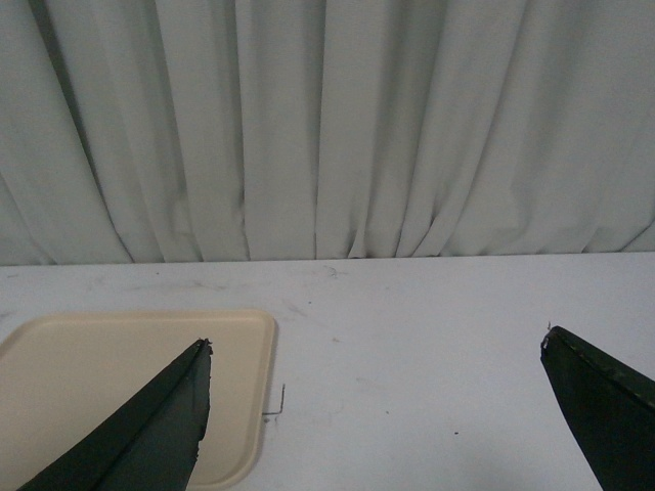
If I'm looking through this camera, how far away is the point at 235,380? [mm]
420
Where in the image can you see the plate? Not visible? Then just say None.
114,378
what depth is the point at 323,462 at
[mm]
345
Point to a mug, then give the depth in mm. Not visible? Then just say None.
None
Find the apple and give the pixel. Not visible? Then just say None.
None
